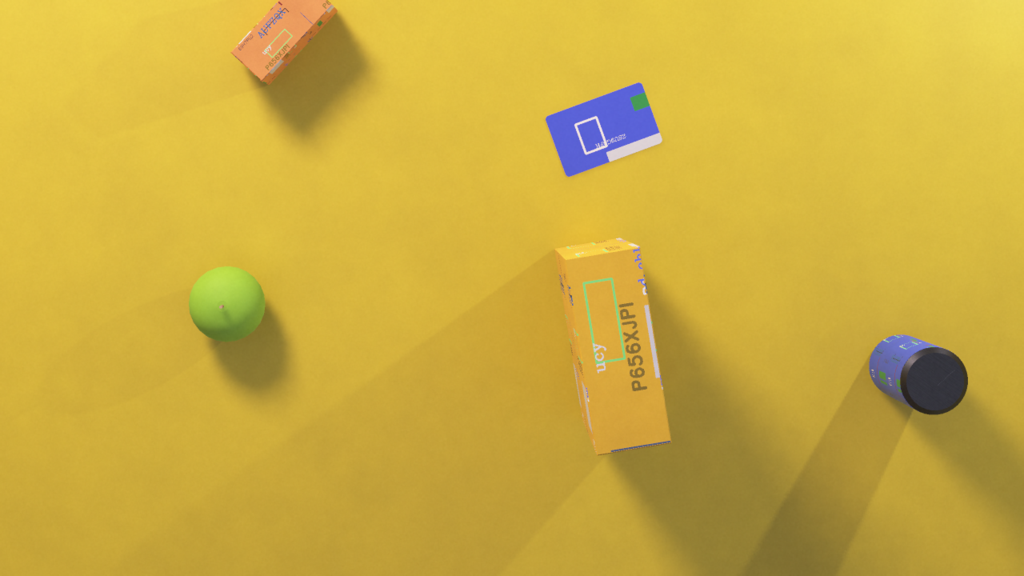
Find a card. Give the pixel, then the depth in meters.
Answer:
(603, 130), 1.654 meters

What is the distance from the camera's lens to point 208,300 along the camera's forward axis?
1602mm

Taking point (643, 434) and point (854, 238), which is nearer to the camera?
point (643, 434)

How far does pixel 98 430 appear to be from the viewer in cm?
166.3

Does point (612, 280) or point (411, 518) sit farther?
point (411, 518)

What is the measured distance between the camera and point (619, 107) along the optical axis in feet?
5.423

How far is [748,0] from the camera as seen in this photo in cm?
165.0

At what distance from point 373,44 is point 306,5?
0.264ft

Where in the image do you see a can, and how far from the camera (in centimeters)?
(918, 374), 153.4 centimeters

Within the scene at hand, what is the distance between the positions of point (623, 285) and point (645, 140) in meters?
0.247

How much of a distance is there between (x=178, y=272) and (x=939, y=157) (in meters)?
0.646

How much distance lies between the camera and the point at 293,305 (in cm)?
165.9

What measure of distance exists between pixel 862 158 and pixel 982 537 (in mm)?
337

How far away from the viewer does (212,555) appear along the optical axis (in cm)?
167.0

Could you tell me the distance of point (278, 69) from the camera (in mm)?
1621

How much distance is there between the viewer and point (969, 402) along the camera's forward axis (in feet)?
5.482

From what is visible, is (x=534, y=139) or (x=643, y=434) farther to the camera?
(x=534, y=139)

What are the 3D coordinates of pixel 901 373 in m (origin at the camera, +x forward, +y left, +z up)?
(1.538, -0.303, -0.066)

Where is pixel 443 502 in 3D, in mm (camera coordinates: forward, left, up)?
(1670, 58, -181)
